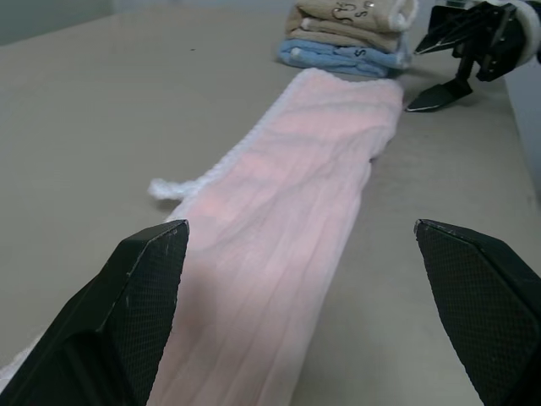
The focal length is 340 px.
Prompt: How distant is the spot at x=331, y=259 from the towel located at x=287, y=194 in cm? Number only.
Response: 6.1

Prompt: Farther one, the spot at x=331, y=259 or the spot at x=342, y=211?
Response: spot at x=342, y=211

Prompt: Compute the depth of the towel located at x=287, y=194 in camera coordinates. In cm, please. Number only.
Response: 23.2

Prompt: Who's farther from the camera here, the spot at x=464, y=331 or the spot at x=373, y=149?
Response: spot at x=373, y=149

Prompt: So which is further, the spot at x=526, y=228 or the spot at x=349, y=60?
Response: spot at x=349, y=60

Prompt: What's the range from the camera to the spot at x=275, y=238 in cm? Number only.
Response: 20.0

